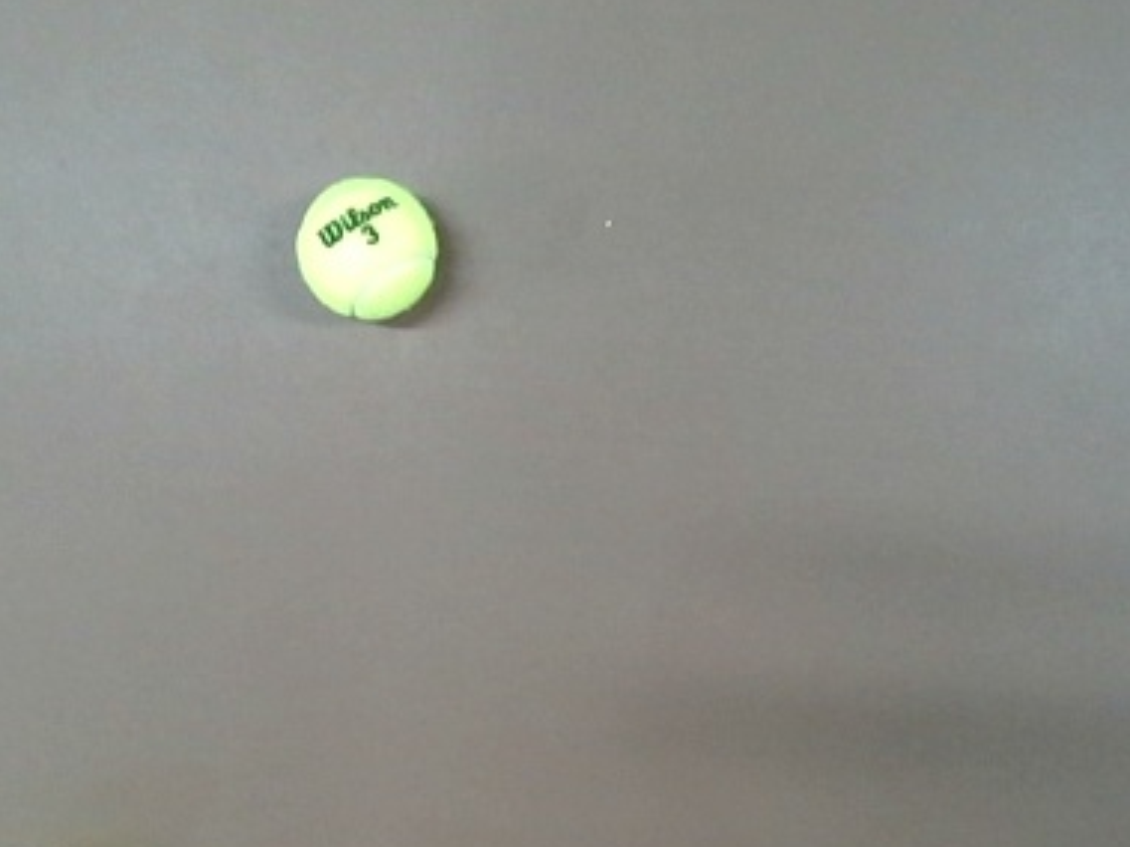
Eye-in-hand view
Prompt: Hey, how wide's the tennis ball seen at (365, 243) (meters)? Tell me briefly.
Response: About 0.067 m across.

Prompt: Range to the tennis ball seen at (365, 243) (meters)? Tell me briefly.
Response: That's 0.547 m.

